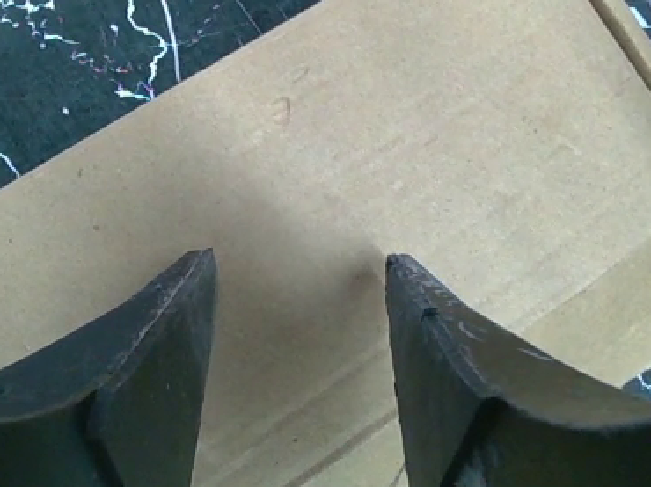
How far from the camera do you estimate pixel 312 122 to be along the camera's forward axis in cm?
15.9

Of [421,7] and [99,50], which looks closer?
[421,7]

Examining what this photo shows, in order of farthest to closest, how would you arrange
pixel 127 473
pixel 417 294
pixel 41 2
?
1. pixel 41 2
2. pixel 417 294
3. pixel 127 473

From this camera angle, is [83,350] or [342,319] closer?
[83,350]

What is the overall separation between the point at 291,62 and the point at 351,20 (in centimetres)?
1.8

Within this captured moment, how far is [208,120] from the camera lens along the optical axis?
0.157 m

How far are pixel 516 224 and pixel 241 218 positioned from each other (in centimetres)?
6.5

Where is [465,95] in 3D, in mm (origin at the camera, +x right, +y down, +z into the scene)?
(34, -36, 164)

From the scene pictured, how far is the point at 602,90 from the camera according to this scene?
0.548ft

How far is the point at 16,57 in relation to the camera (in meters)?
0.202

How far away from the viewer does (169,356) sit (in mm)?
105

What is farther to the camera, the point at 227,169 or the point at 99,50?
the point at 99,50

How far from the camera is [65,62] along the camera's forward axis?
0.203 metres

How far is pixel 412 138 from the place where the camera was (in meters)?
0.162

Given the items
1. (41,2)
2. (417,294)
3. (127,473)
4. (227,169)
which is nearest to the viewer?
(127,473)

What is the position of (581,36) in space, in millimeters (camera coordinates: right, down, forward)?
(64, -52, 167)

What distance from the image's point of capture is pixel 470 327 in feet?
0.337

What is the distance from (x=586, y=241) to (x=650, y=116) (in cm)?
3.6

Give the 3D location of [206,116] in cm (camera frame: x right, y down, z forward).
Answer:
(-2.7, -2.9, 15.6)

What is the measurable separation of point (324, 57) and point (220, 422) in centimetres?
8.7

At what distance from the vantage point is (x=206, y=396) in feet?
0.503

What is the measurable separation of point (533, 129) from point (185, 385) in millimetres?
102
